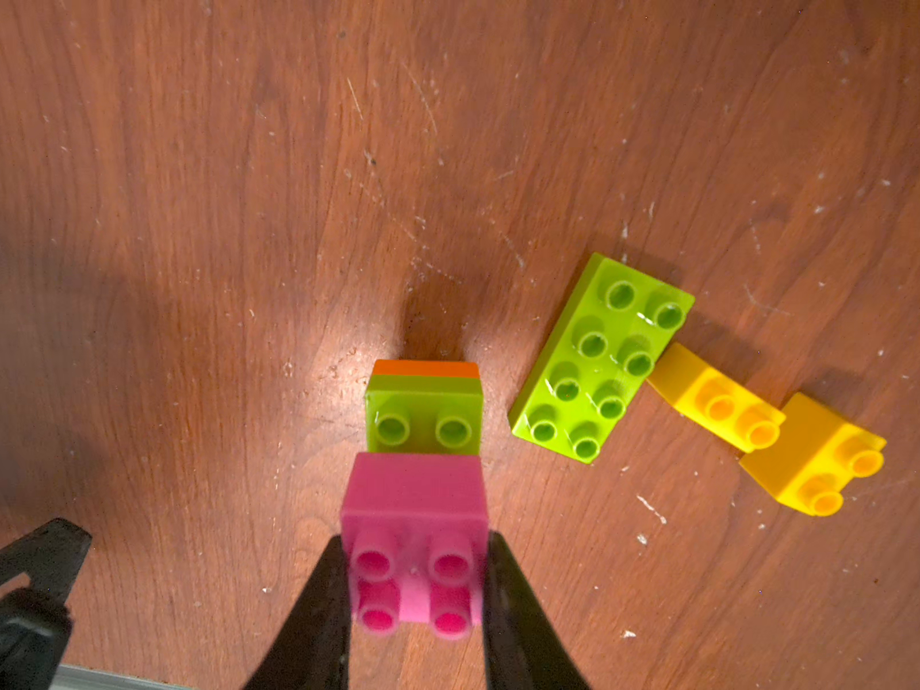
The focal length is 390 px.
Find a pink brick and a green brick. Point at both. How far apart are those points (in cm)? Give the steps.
Pink brick: pixel (414, 523), depth ≈ 7.9 cm
Green brick: pixel (625, 312), depth ≈ 12.0 cm
Offset in the image plane ≈ 7.8 cm
Depth offset = 12.0 - 7.9 = 4.1 cm
Total distance = √(offset in the image plane² + depth offset²) = √(7.8² + 4.1²) = 8.8 cm
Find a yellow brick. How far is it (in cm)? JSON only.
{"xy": [825, 451], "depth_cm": 12.3}
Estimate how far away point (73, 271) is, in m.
0.14
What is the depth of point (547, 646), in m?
0.06
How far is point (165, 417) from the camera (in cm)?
15.4
